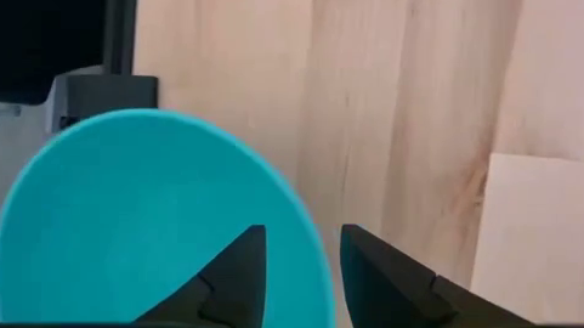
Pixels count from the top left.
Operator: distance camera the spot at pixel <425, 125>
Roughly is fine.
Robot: Roughly 0.19 m
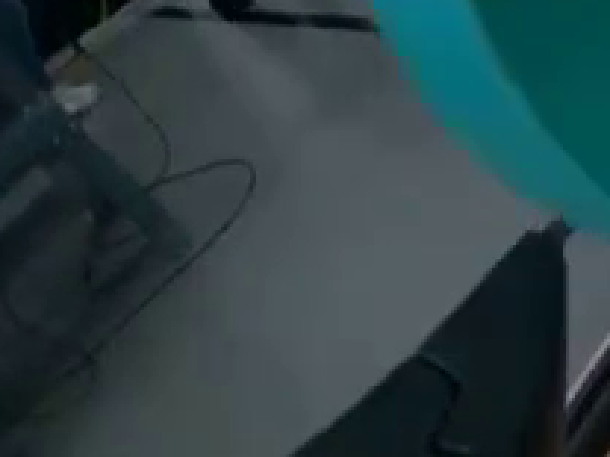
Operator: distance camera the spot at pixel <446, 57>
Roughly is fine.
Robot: Roughly 0.14 m
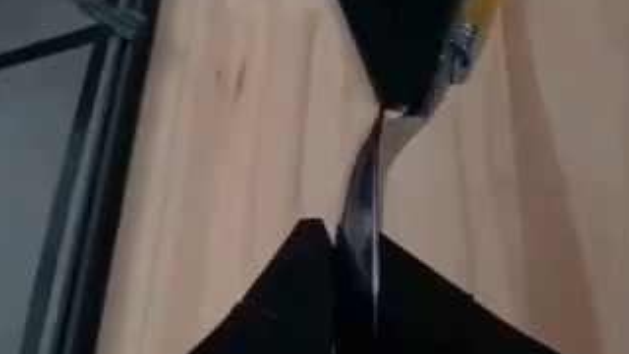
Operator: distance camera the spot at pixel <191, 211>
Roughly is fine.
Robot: Roughly 0.39 m
